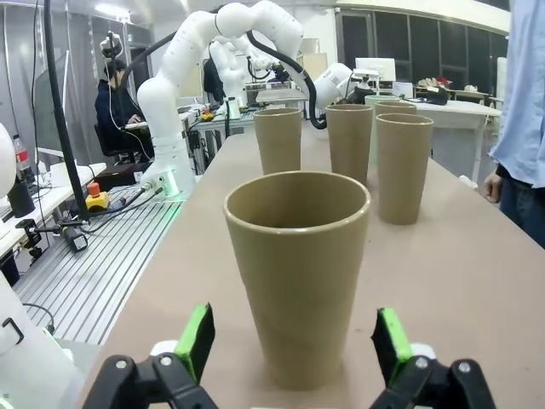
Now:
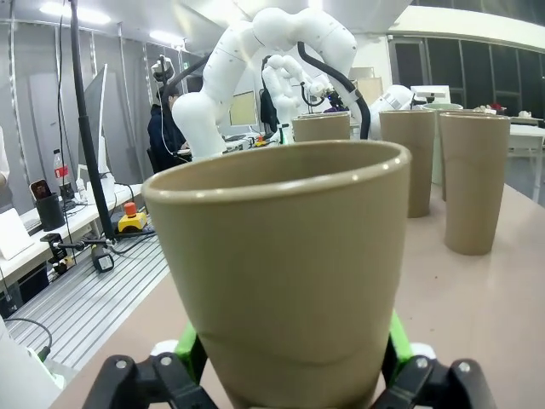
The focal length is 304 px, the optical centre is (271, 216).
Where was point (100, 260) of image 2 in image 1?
[75, 240]
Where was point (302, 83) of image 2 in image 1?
[248, 56]
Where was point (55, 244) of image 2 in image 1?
[31, 230]
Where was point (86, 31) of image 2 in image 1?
[33, 8]
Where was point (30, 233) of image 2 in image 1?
[4, 221]
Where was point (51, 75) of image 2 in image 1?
[1, 54]
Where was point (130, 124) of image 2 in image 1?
[75, 99]
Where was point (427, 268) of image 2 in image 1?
hidden
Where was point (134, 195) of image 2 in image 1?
[95, 175]
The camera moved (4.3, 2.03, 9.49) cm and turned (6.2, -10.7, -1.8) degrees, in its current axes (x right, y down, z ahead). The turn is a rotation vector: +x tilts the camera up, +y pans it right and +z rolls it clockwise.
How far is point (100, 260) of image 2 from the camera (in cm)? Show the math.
Same point in image 1: (75, 240)
Lens distortion: too large to triangulate
Depth by eye ≈ 70.1 cm
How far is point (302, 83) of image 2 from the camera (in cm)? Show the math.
Same point in image 1: (248, 56)
Lens distortion: too large to triangulate
Depth by eye ≈ 247.8 cm
